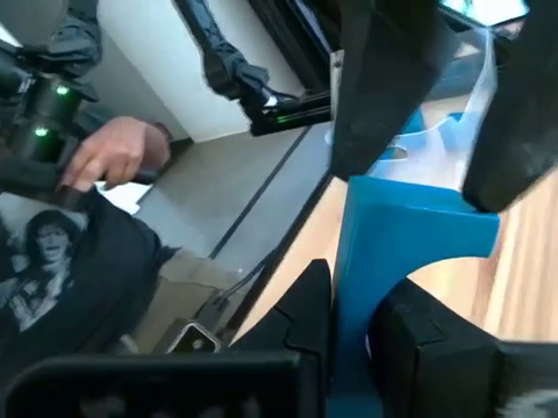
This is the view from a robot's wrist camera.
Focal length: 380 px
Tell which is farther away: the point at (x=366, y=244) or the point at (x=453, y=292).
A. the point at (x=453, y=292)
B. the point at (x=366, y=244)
A
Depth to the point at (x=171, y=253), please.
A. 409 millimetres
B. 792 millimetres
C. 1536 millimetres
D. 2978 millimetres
B
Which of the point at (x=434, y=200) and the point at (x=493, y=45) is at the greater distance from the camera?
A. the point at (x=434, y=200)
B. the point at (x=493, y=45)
B
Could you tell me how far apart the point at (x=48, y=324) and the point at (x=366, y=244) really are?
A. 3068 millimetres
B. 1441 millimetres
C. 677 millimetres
C
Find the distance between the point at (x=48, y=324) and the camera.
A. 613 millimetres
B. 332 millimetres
A
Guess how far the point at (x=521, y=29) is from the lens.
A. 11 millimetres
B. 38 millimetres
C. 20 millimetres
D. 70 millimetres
D
